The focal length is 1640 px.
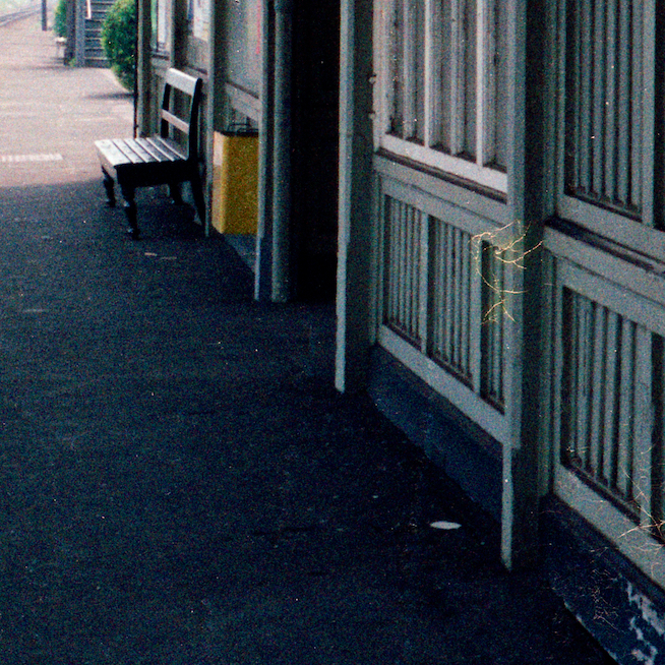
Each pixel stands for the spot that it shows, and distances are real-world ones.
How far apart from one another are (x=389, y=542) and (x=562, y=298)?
0.98 m

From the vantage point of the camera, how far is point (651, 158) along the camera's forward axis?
3.72m

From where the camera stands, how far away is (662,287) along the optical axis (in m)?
3.64

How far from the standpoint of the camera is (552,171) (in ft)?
14.6

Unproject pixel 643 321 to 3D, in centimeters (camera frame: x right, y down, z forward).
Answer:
(71, -2, 379)

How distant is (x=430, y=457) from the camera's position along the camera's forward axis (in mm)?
5757

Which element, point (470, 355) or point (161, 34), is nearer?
point (470, 355)

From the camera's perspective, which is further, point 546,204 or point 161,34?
point 161,34

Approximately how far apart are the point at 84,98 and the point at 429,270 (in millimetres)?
21198

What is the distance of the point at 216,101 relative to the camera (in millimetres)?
10821

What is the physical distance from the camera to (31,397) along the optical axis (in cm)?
665

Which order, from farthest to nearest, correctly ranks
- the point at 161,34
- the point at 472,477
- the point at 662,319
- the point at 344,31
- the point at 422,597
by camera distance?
the point at 161,34, the point at 344,31, the point at 472,477, the point at 422,597, the point at 662,319

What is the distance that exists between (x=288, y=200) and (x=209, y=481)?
11.2 ft

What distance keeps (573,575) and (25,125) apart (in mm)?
17329

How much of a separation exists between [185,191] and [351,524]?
8.02 m

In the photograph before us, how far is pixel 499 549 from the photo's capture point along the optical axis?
4.81 metres

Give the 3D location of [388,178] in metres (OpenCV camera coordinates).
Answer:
(0.22, -0.59, 6.30)

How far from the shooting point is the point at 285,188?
8.65 m

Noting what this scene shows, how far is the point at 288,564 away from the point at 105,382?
2.46 metres

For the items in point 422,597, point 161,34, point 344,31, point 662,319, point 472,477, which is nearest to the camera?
point 662,319

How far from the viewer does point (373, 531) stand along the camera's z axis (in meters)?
5.00

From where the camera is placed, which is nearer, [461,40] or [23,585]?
[23,585]

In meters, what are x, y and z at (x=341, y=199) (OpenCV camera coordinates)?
(0.03, -0.54, 6.71)
